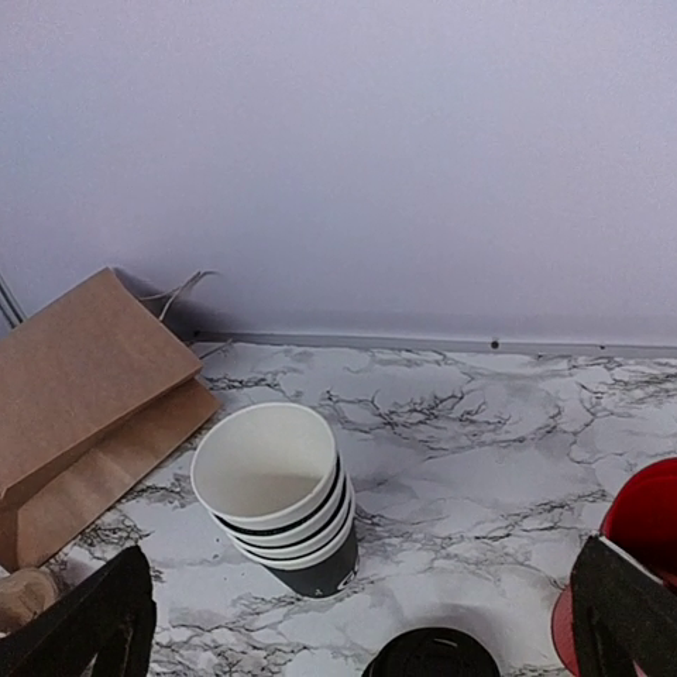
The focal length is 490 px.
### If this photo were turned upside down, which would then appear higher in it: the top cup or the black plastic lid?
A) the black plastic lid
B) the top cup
A) the black plastic lid

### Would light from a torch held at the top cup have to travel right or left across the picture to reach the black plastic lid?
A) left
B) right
B) right

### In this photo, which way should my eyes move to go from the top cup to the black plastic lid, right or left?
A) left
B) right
B) right

